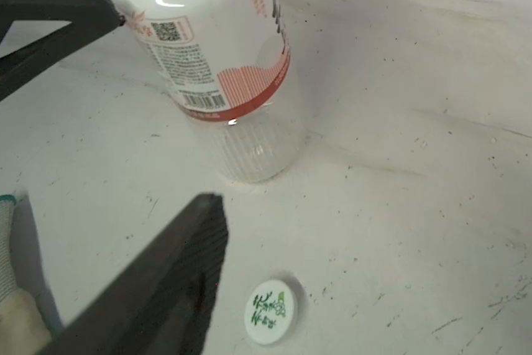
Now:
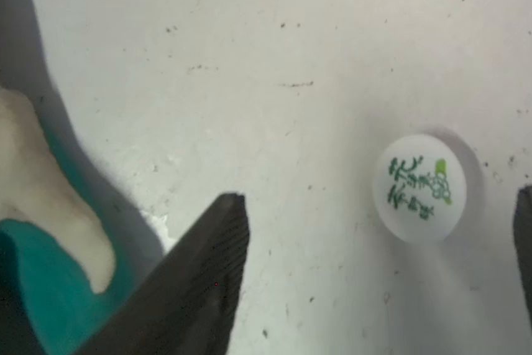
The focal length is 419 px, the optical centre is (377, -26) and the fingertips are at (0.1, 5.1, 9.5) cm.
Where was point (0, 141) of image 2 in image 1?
[17, 323]
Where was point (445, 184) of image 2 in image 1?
[283, 306]
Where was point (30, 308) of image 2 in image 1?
out of view
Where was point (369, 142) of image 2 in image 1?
[244, 289]
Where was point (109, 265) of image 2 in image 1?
out of view
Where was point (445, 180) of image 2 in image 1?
[283, 303]
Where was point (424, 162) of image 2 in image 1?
[272, 295]
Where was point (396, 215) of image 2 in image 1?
[256, 329]
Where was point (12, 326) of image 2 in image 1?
out of view
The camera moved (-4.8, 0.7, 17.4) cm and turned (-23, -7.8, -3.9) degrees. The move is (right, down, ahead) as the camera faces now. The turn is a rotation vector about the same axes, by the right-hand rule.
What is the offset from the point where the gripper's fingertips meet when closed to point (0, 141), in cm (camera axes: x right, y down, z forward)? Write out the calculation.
Same point in image 1: (17, 323)
Lens distortion: small
With the camera's turn undone = (17, 323) rotated by (23, 7.8, 3.9) degrees = (147, 68)
Shift in x = 147 − 0 = 147 px
Pixels from centre = 147 − 377 = -230 px
Depth = (focal length × move right − pixels from centre × move ahead) ÷ shift = (419 × (-4.8) − (-230) × 17.4) ÷ 147 = (-2011.2 − (-4002)) ÷ 147 = 1990.8 ÷ 147 = 13.5 cm
Right of the camera ≈ -12.2 cm
Down from the camera ≈ 5.1 cm
From the fingertips = (right, down, depth) − fingertips = (-12.2, 5.1, 13.5) − (0.1, 5.1, 9.5) = (-12.3, 0.0, 4.0) cm
Between the fingers? no
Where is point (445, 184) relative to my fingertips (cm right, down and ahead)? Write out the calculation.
Same point in image 1: (283, 306)
Lens distortion: small
With the camera's turn undone = (283, 306) rotated by (23, 7.8, 3.9) degrees = (341, 82)
Shift in x = 341 − 445 = -104 px
Pixels from centre = 341 − 377 = -36 px
Depth = (focal length × move right − pixels from centre × move ahead) ÷ shift = (419 × (-4.8) − (-36) × 17.4) ÷ (-104) = (-2011.2 − (-626.4)) ÷ (-104) = -1384.8 ÷ (-104) = 13.3 cm
Right of the camera ≈ 2.2 cm
Down from the camera ≈ 6.2 cm
From the fingertips = (right, down, depth) − fingertips = (2.2, 6.2, 13.3) − (0.1, 5.1, 9.5) = (2.1, 1.1, 3.8) cm
Between the fingers? no
